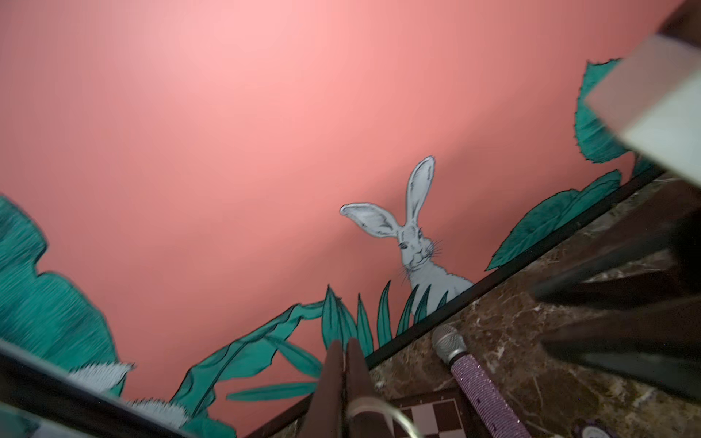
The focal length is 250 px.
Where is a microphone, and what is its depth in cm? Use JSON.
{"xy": [497, 415], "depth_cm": 31.7}
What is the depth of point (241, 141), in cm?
30.1
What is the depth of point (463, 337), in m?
0.43
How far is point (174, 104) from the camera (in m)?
0.27
